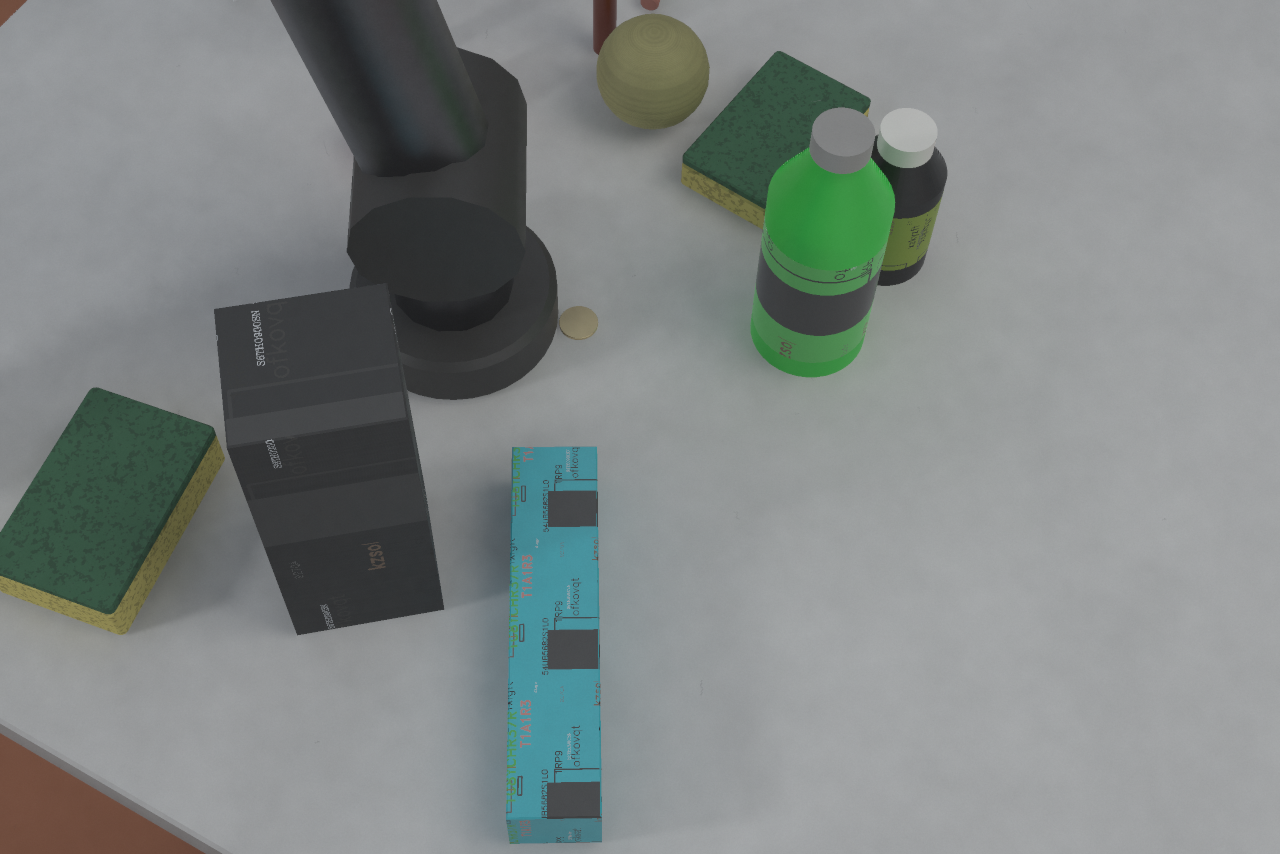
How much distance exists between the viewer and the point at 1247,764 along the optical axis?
32.94 inches

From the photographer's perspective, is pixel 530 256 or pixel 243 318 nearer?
pixel 243 318

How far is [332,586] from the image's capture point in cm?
82.3

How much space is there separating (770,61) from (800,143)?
0.212 ft

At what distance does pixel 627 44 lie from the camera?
0.98 m

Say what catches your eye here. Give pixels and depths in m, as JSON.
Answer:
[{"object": "sponge", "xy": [107, 510], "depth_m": 0.860}, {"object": "box", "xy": [554, 648], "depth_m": 0.820}]

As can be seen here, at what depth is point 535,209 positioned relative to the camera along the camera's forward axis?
100.0 cm

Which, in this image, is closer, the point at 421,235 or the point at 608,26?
the point at 421,235

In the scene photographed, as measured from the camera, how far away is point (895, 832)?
81.6 centimetres

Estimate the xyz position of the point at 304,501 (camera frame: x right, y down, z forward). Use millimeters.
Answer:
(-146, 32, 748)

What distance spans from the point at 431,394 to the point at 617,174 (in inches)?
7.36

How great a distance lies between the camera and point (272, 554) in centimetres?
78.3

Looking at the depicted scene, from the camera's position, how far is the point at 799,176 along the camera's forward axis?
83.8 centimetres

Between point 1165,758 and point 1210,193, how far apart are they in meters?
0.36

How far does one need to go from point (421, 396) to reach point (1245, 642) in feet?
1.47

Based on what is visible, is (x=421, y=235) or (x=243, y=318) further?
(x=421, y=235)

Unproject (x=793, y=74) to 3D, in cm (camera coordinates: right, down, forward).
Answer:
(9.1, -21.0, 102.3)

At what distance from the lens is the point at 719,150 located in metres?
0.99
